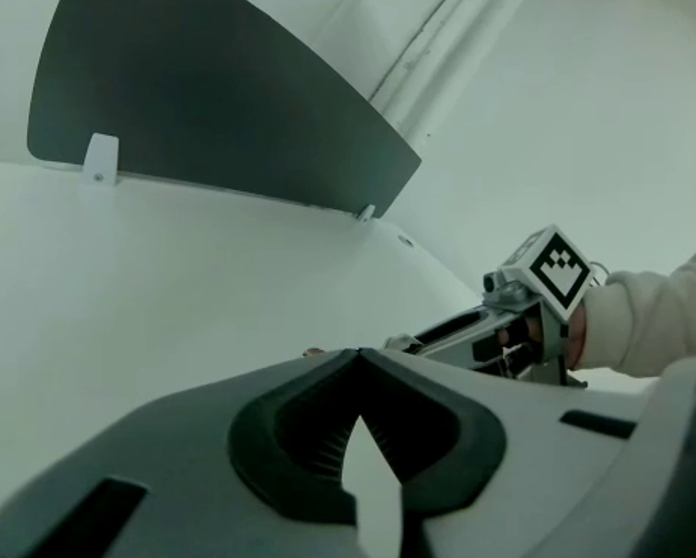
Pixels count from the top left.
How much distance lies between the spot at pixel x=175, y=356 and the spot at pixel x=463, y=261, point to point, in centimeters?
Around 89.0 cm
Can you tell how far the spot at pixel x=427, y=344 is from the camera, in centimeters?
Around 21.6 cm
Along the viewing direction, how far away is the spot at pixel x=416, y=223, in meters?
Around 0.872 m
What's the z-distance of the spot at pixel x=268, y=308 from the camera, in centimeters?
Around 24.5 cm
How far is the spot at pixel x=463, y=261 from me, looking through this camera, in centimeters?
Around 81.8 cm
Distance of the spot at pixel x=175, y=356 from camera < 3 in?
No
